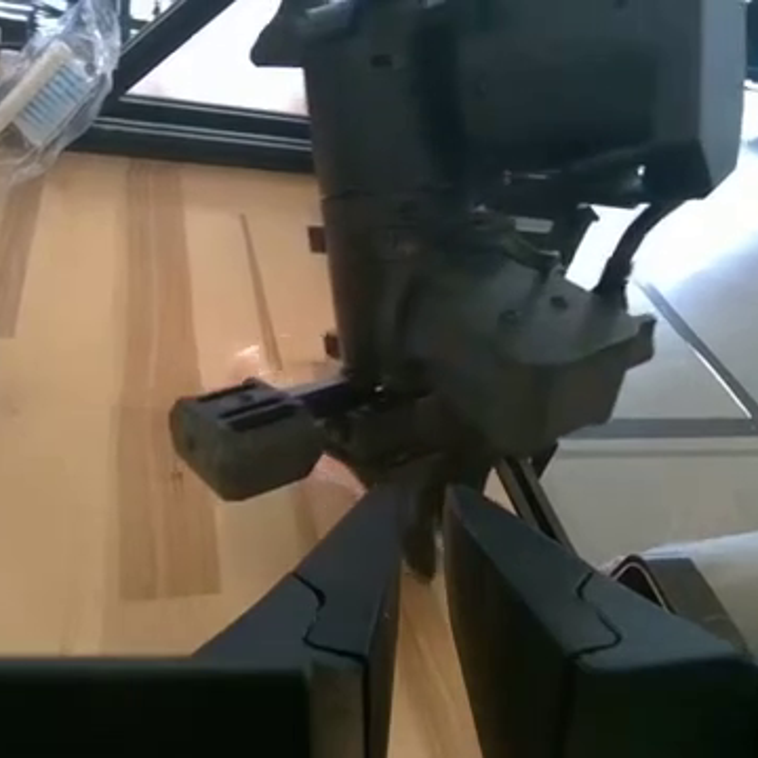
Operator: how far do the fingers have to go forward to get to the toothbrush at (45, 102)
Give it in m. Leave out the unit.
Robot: 0.136
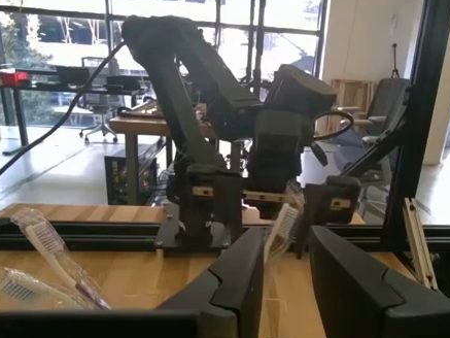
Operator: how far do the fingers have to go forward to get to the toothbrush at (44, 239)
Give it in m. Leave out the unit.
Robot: 0.149
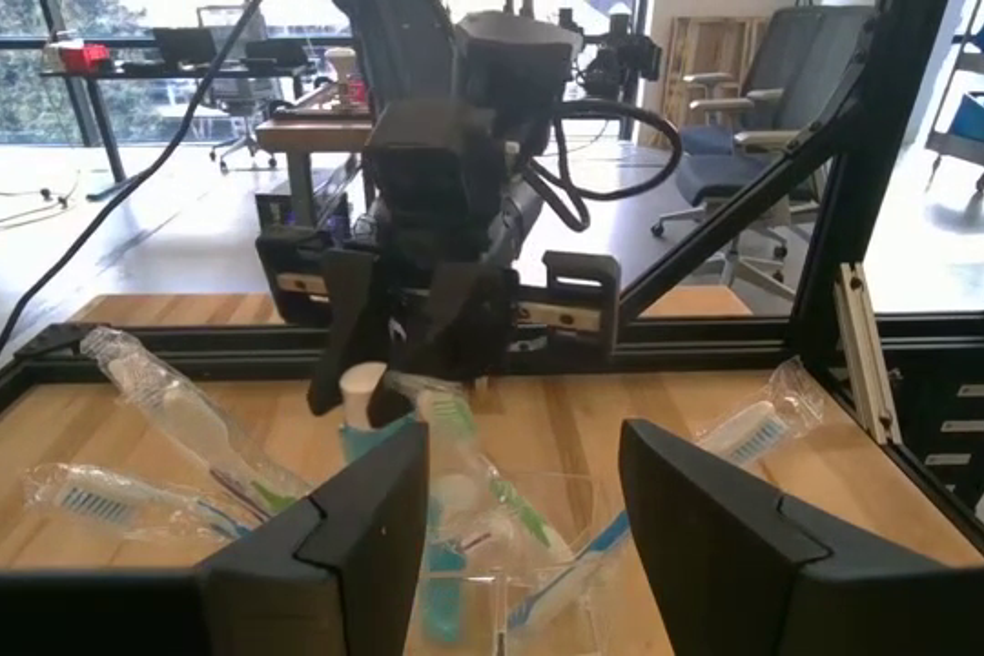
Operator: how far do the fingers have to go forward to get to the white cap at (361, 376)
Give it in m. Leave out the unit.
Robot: 0.120
